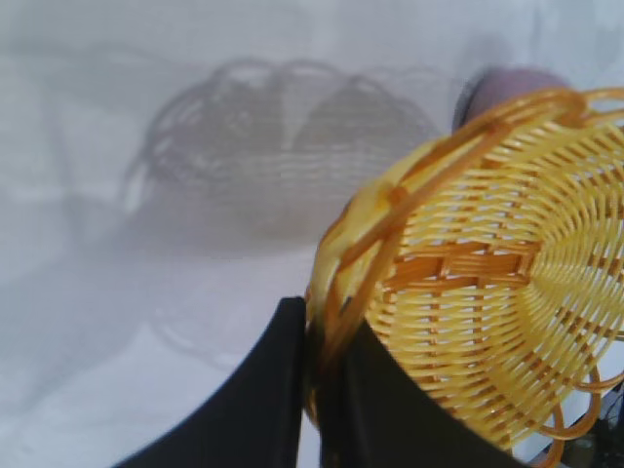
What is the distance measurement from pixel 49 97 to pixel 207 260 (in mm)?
78

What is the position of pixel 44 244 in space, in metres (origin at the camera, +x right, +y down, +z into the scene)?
(-0.085, 0.007, 0.157)

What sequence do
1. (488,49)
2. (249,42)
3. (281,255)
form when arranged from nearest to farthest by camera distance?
(249,42)
(281,255)
(488,49)

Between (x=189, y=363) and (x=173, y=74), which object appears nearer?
(x=173, y=74)

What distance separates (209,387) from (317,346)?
119mm

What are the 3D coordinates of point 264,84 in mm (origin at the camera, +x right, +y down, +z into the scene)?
(-21, -54, 199)

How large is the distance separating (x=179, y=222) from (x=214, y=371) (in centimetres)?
6.5

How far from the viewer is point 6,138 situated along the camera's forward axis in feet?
0.477

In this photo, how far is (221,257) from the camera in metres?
0.199

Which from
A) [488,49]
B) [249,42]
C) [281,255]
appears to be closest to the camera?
[249,42]

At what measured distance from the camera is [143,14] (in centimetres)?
16.5

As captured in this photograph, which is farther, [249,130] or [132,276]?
[249,130]

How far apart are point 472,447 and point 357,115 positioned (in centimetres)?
18.5

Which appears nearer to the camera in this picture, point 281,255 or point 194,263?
point 194,263

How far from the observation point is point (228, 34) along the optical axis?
185 millimetres

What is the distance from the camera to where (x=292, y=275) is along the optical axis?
224 millimetres

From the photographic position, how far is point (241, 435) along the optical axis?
0.222 ft

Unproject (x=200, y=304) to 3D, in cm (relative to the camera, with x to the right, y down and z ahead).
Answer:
(-4.6, 3.3, 19.6)

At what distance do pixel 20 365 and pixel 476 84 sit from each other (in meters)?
0.253

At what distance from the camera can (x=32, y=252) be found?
0.507 ft

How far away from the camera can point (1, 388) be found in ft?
0.509

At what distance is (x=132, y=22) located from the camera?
0.163 metres

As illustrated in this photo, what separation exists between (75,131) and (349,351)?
115 millimetres
